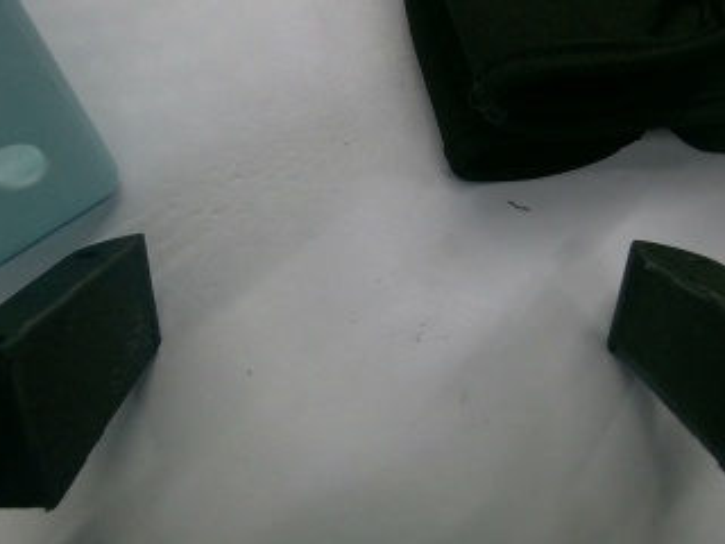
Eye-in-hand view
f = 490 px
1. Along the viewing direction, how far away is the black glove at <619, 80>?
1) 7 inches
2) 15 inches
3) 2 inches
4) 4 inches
4
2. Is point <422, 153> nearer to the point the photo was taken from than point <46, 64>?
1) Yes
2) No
2
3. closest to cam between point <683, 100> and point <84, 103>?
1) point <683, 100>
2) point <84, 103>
1
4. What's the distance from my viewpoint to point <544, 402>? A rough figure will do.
4 inches
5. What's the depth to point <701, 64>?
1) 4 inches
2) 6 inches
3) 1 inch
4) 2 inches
1
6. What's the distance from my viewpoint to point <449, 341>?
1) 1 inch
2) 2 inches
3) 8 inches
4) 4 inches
4
